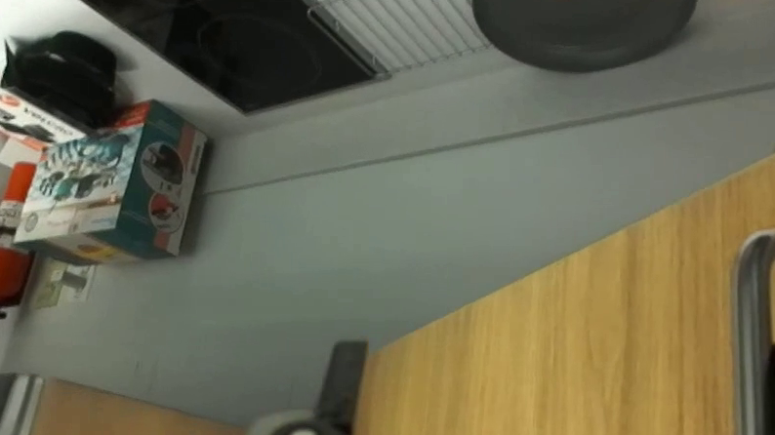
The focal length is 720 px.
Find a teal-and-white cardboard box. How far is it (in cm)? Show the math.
Location: (109, 195)
Opposite edges: (91, 262), (138, 105)
Size in pixels = sqrt((138 - 91)^2 + (262 - 105)^2) = 164 px
Physical size: about 29.5 cm
Depth = focal length * physical size / size in pixels = 720 * 29.5 / 164 = 129.5 cm
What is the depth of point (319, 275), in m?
1.126
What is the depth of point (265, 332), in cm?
114.8
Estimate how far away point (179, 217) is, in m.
1.279
